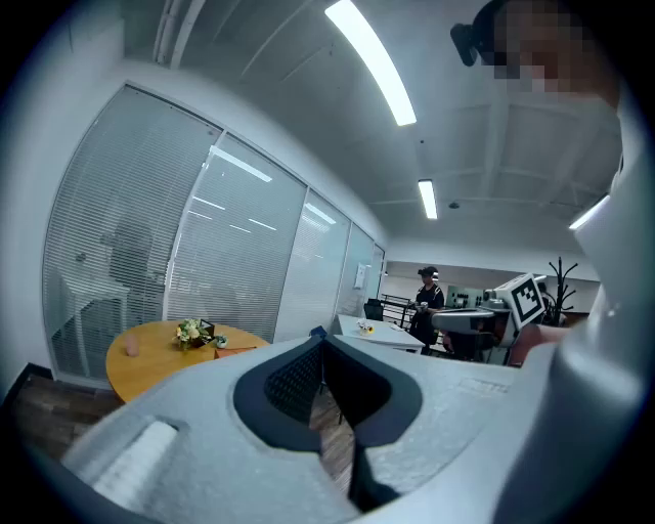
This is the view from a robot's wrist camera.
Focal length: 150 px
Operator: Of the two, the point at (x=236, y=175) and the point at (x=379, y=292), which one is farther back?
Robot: The point at (x=379, y=292).
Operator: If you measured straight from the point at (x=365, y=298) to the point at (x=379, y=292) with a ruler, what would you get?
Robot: ~0.91 metres.
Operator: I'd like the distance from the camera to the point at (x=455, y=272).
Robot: ~3.74 metres.
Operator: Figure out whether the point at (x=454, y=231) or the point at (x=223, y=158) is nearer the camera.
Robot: The point at (x=223, y=158).
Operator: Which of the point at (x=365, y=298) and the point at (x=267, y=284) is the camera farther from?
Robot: The point at (x=365, y=298).
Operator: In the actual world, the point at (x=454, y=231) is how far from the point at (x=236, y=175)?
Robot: ~4.98 metres.
